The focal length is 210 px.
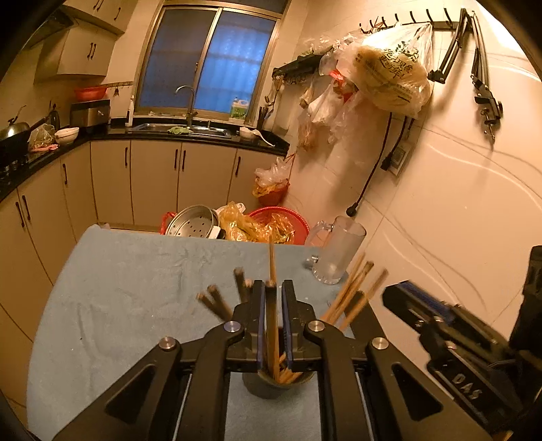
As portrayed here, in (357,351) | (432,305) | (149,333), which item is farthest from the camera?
(149,333)

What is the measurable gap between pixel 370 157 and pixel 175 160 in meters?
1.139

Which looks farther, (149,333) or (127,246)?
(127,246)

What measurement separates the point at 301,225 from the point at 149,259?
0.660 m

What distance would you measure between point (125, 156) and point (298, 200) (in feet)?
3.819

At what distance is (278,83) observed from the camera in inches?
53.98

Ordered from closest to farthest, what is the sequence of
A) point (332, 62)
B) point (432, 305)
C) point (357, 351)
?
1. point (357, 351)
2. point (432, 305)
3. point (332, 62)

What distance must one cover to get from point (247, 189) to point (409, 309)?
1.405 metres

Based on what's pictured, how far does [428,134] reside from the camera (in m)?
0.389

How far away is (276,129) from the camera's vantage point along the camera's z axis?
1.550 metres

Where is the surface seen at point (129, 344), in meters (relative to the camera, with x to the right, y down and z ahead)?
(-0.217, 0.171, 0.229)

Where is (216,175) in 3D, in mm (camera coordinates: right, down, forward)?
(-362, -382, 1330)

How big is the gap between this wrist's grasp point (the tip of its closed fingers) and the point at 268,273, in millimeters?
331

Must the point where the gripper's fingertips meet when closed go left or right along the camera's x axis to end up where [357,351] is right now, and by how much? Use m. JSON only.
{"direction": "right", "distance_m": 0.033}

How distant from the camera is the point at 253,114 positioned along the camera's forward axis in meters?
1.628

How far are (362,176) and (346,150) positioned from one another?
0.426 ft

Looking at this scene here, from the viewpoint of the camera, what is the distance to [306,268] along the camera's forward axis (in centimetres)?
50.6

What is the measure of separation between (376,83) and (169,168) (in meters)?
1.257

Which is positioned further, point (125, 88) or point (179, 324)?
point (125, 88)

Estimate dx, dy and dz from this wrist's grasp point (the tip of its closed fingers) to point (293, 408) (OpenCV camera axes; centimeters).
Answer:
(3.3, 22.3, 9.3)

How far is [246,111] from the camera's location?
1603mm

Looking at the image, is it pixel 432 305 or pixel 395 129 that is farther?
pixel 395 129

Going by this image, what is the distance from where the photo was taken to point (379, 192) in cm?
58.1

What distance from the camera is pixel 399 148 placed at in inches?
19.06

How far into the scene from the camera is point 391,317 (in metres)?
0.483

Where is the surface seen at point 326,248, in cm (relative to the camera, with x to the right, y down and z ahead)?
(12.5, 3.6, 45.5)

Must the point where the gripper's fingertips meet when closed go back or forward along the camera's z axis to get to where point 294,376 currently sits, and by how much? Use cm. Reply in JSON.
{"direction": "forward", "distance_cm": 5.9}
